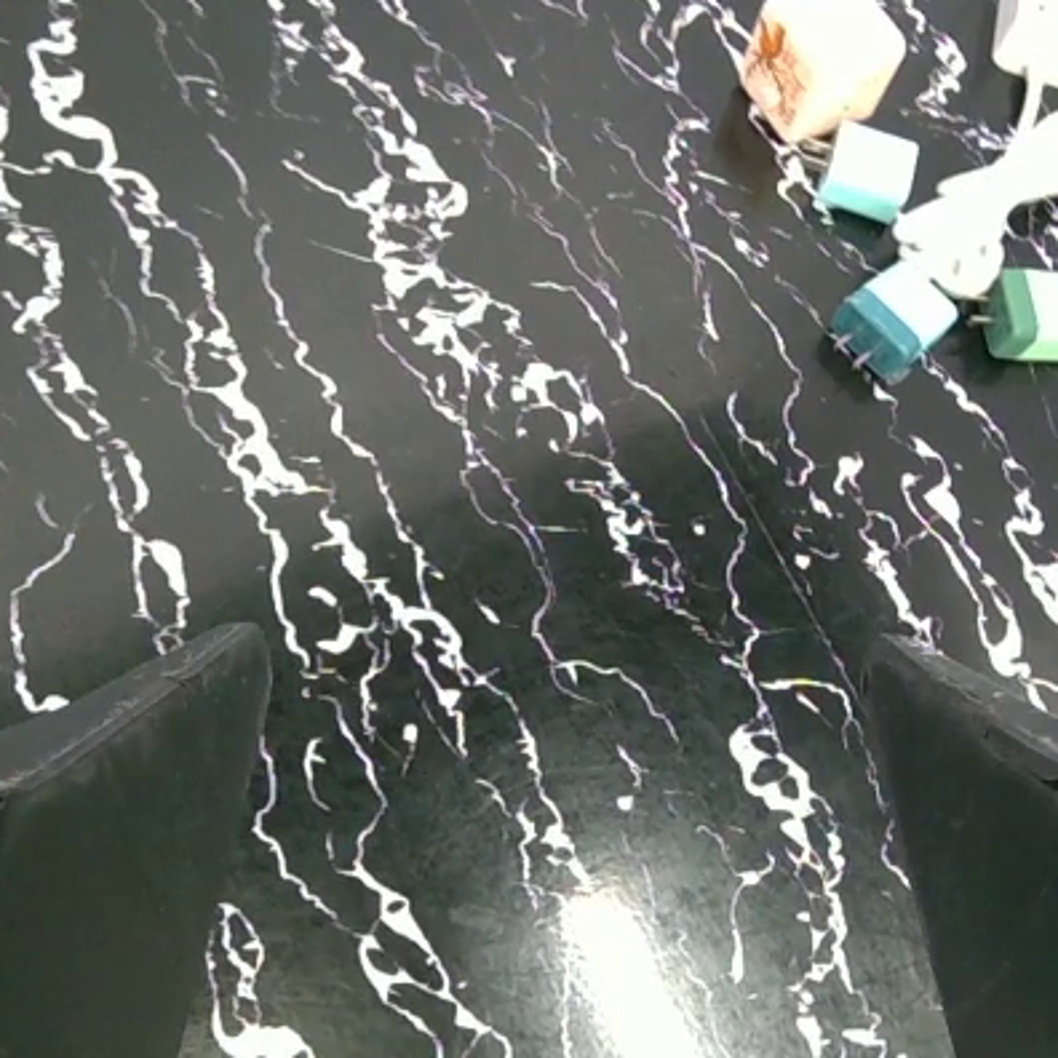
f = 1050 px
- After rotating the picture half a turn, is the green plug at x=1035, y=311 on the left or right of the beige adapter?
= left
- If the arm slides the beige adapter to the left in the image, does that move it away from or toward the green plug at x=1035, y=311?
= away from
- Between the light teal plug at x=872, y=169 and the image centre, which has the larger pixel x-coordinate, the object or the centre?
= the object
